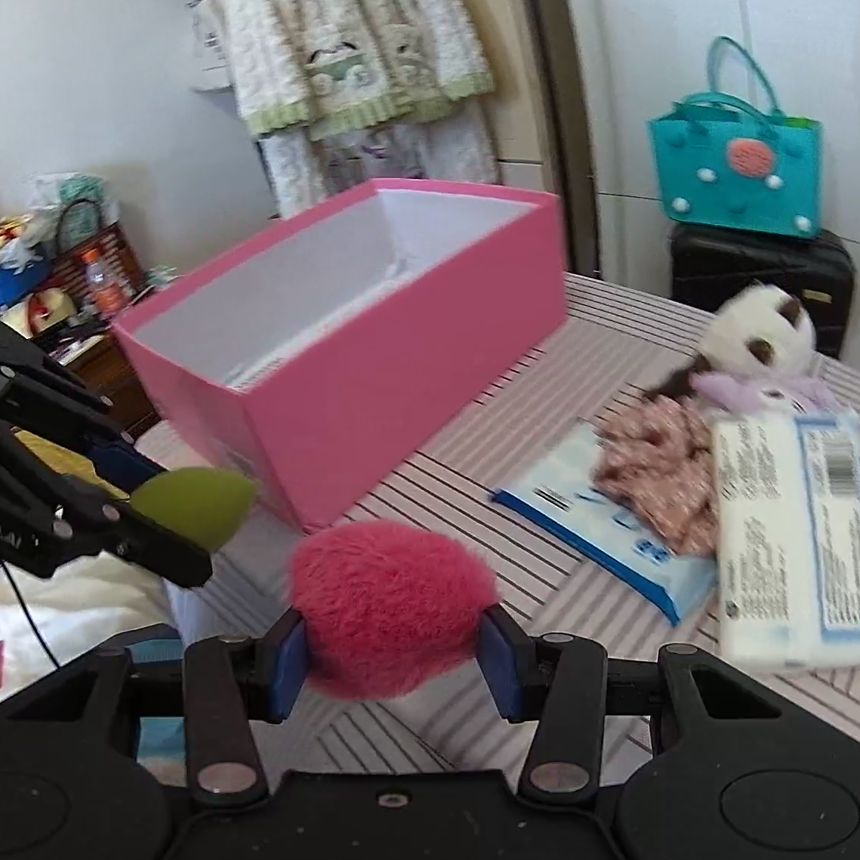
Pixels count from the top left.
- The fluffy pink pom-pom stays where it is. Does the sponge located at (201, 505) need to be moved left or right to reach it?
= right
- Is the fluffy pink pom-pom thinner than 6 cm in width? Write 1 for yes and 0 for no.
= 1
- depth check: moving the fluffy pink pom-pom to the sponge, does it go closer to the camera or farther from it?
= farther
